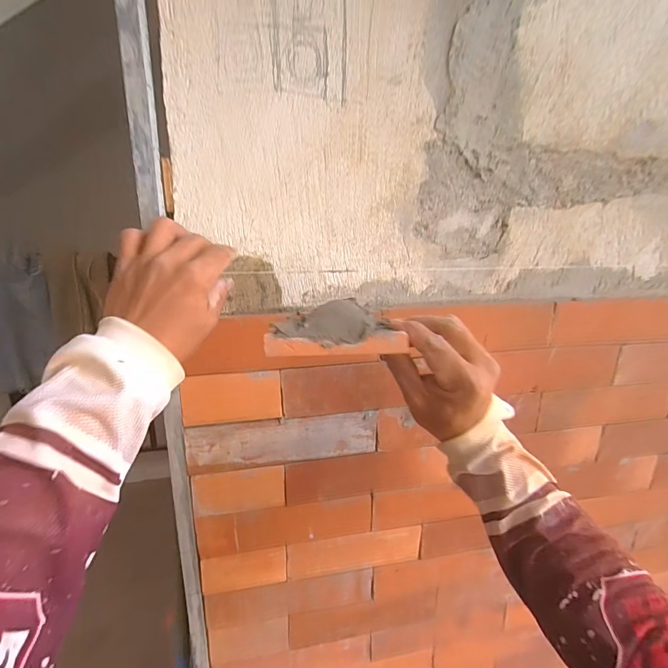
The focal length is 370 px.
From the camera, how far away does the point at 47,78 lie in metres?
1.253

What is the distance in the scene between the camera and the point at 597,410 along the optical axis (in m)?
0.534

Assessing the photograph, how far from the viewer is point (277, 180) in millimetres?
391

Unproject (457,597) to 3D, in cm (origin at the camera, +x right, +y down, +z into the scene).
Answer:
(19.4, 41.2, 57.3)

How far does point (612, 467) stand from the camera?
56.8 cm

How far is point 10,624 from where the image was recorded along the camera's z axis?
192 mm

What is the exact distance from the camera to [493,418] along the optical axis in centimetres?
31.7

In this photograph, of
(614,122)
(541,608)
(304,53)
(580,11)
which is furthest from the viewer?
(614,122)

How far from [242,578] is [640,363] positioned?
64.7cm

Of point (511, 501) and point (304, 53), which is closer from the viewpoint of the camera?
point (511, 501)

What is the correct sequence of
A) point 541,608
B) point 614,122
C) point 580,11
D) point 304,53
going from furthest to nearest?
point 614,122 > point 580,11 > point 304,53 > point 541,608

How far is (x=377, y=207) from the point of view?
421 mm

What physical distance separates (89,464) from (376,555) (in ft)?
1.417

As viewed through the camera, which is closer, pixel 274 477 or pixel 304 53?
pixel 304 53

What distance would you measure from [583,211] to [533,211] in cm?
7.7

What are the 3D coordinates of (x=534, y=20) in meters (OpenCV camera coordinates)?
(0.220, -0.342, 0.400)

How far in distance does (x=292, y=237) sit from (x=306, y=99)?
0.139m

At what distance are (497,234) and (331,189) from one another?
0.218 m

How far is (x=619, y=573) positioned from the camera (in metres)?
0.275

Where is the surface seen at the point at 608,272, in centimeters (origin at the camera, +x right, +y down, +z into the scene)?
(38.5, -8.6, 51.2)

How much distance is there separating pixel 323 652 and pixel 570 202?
733mm

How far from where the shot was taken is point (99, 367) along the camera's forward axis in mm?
249

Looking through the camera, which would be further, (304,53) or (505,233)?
(505,233)
